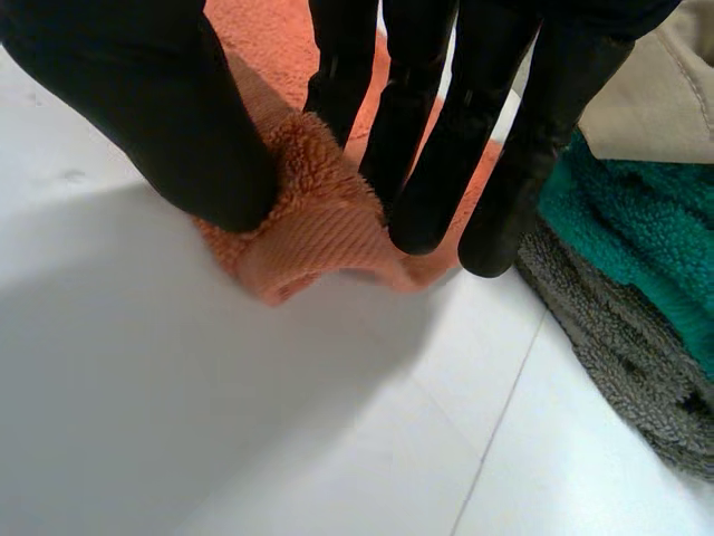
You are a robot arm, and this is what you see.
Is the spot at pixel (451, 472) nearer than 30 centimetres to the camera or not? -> Yes
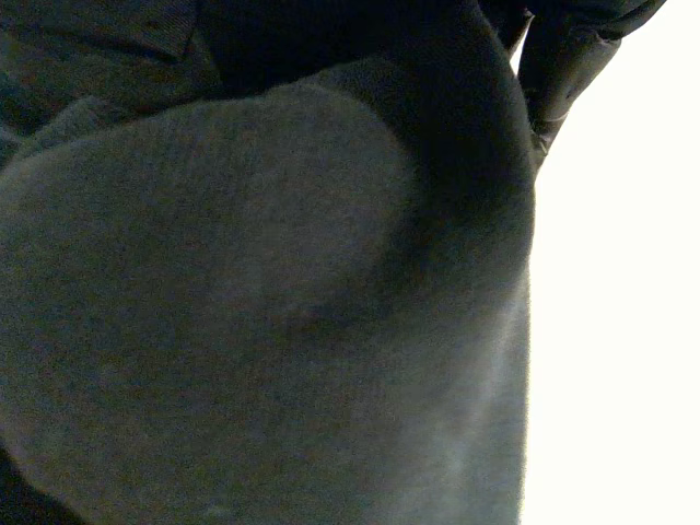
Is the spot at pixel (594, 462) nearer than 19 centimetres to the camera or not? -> No
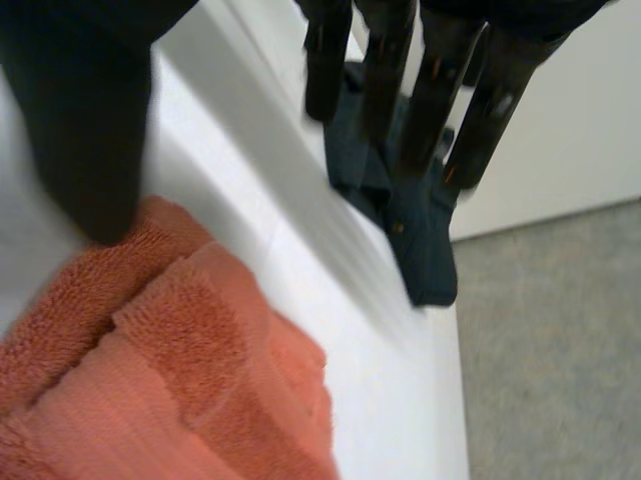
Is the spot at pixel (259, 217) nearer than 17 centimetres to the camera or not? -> No
